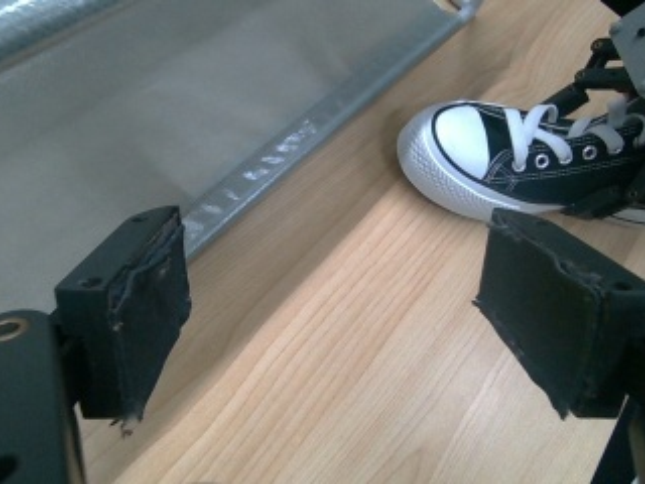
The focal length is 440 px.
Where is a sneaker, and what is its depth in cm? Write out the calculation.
Pixel: (490, 156)
Edges: (402, 162), (644, 159)
Span in pixels = √((644 − 402)² + (162 − 159)²) = 242 px
Real span ≈ 16.3 cm
Distance = focal length × real span / span in pixels = 440 × 16.3 / 242 = 29.6 cm
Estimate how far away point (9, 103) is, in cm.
27.2
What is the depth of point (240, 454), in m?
0.235
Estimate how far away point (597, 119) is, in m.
0.297
